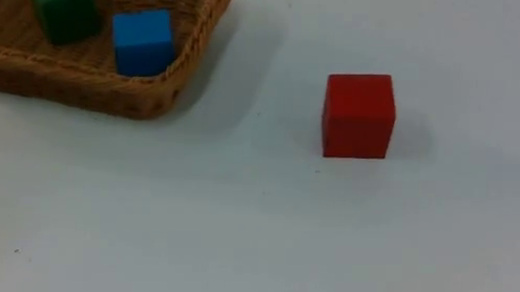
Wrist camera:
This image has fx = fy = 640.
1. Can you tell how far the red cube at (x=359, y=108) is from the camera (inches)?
About 19.3 in.
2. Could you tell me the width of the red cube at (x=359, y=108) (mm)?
54 mm
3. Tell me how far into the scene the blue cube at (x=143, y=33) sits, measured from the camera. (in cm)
Roughly 54.6 cm.
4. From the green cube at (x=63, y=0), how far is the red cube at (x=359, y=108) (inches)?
They're about 11.4 in apart.
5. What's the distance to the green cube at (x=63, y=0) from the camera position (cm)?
59.5 cm, roughly.
